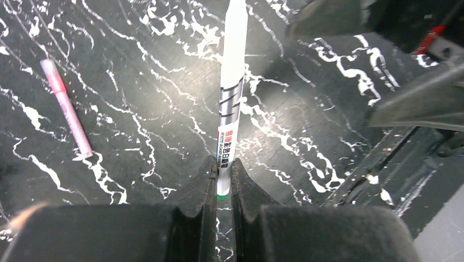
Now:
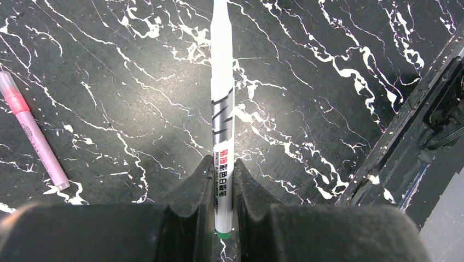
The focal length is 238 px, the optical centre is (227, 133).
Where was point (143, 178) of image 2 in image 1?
[151, 155]
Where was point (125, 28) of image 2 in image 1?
[144, 25]
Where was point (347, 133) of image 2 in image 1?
[346, 131]
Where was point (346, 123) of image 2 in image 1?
[346, 122]
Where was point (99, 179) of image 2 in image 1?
[116, 152]
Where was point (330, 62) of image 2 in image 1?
[335, 62]
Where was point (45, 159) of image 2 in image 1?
[75, 131]
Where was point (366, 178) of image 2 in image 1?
[364, 177]
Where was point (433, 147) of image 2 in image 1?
[445, 154]
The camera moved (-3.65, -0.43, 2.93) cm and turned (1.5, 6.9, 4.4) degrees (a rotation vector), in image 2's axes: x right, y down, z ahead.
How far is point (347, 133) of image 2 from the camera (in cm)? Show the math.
Same point in image 1: (346, 131)
Lens distortion: small
Without the rotation = (346, 131) rotated by (-1.5, -6.9, -4.4) degrees = (312, 130)
Disparity in x = 312 − 347 = -35 px
Pixels from centre = 312 − 227 = 85 px
Depth = (focal length × move right − pixels from centre × move ahead) ÷ disparity = (238 × (-3.65) − 85 × 2.93) ÷ (-35) = (-868.7 − 249.05) ÷ (-35) = -1117.75 ÷ (-35) = 31.9 cm
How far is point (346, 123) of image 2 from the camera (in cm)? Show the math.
Same point in image 1: (346, 122)
Lens distortion: small
Without the rotation = (346, 122) rotated by (-1.5, -6.9, -4.4) degrees = (311, 121)
Disparity in x = 311 − 346 = -35 px
Pixels from centre = 311 − 227 = 84 px
Depth = (focal length × move right − pixels from centre × move ahead) ÷ disparity = (238 × (-3.65) − 84 × 2.93) ÷ (-35) = (-868.7 − 246.12) ÷ (-35) = -1114.82 ÷ (-35) = 31.9 cm
